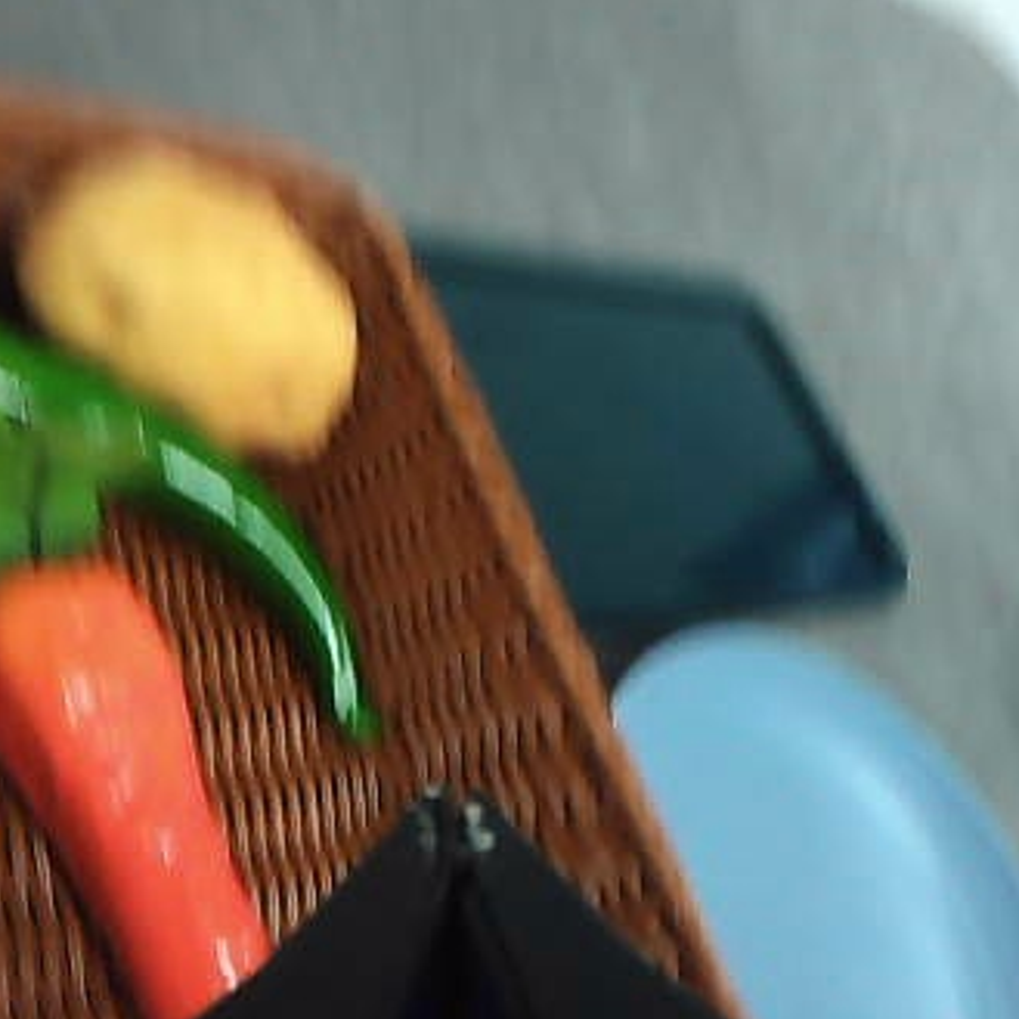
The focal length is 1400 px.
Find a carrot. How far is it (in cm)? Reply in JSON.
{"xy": [63, 661], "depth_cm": 28.6}
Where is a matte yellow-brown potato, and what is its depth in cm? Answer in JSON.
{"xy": [165, 267], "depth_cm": 33.8}
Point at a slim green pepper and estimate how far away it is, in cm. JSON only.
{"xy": [29, 432], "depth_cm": 33.0}
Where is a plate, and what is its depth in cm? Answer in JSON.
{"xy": [887, 943], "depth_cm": 45.8}
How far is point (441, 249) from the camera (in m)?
0.53
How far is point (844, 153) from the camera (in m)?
0.83
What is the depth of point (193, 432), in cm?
35.0
